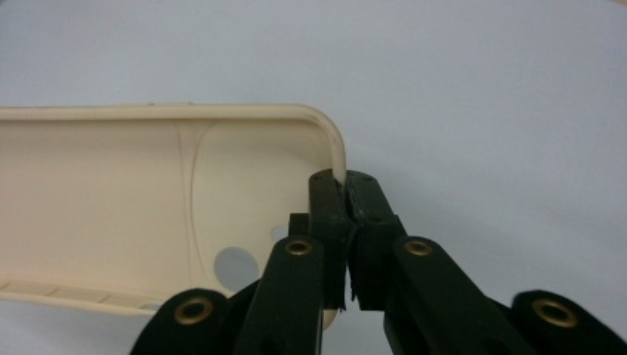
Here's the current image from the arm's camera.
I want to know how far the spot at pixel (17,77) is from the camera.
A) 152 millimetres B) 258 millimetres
B
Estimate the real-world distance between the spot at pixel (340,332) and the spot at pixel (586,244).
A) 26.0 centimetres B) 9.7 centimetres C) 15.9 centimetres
C
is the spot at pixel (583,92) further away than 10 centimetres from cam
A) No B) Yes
B
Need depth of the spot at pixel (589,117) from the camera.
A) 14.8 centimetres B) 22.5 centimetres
B
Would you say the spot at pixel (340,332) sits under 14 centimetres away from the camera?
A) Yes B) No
B
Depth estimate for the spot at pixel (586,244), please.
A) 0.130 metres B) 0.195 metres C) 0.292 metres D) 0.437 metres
B
